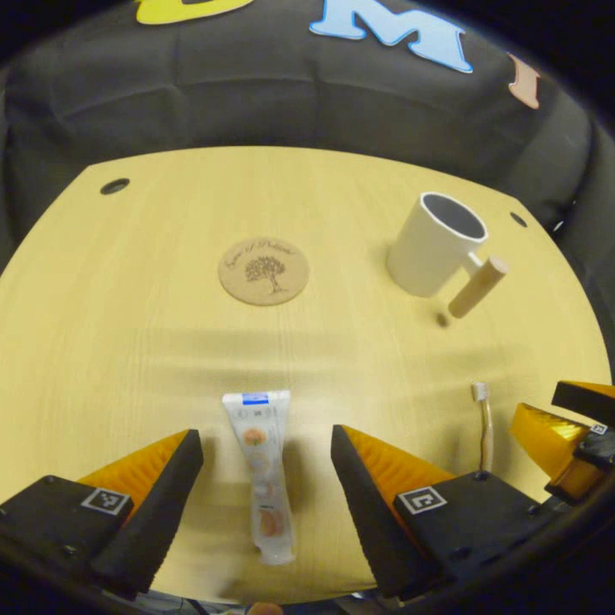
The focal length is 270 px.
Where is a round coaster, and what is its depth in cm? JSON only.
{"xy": [262, 266], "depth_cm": 32.7}
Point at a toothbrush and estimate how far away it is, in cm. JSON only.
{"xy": [478, 387], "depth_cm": 23.6}
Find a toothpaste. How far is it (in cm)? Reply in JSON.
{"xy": [254, 408], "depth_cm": 20.2}
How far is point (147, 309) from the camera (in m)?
0.288
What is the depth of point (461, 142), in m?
0.487
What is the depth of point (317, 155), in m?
0.541
